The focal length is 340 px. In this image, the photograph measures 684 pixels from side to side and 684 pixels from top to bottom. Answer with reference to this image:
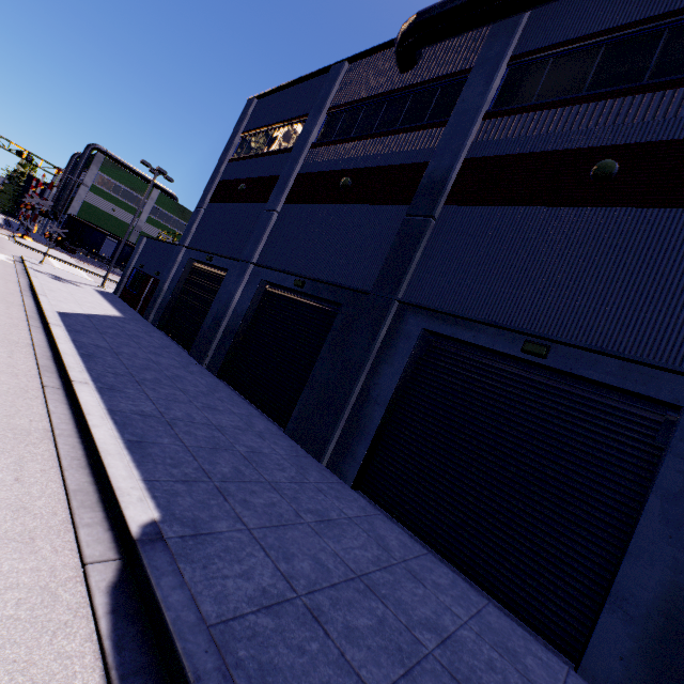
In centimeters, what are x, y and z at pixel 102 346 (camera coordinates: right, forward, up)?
(-755, 1077, -15)

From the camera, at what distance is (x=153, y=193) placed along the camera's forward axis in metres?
55.0

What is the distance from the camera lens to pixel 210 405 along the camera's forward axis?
984cm

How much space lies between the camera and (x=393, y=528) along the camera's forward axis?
726cm

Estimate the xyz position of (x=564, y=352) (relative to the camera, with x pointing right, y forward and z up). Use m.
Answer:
(4.36, 6.69, -0.20)

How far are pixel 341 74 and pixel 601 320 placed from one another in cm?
1526

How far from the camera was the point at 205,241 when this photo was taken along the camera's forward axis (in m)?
19.0

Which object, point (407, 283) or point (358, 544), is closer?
point (358, 544)

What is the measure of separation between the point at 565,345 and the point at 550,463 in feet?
7.50

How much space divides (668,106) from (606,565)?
8.84 m

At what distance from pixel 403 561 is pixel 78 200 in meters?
62.8

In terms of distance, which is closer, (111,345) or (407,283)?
(407,283)

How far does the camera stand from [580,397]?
6.59m

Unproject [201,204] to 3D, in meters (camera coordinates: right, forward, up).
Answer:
(-8.43, 20.52, 8.24)

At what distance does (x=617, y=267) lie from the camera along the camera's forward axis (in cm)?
659

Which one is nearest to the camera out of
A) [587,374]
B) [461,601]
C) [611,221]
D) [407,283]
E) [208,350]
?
[461,601]

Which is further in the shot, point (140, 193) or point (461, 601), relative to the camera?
point (140, 193)

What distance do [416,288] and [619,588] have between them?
7007 millimetres

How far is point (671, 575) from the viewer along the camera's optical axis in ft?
16.3

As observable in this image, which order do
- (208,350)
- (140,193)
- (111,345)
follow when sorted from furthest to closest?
(140,193) > (208,350) > (111,345)

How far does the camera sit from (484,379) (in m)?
7.79

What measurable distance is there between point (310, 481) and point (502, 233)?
7.39m

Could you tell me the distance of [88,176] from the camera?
161 feet
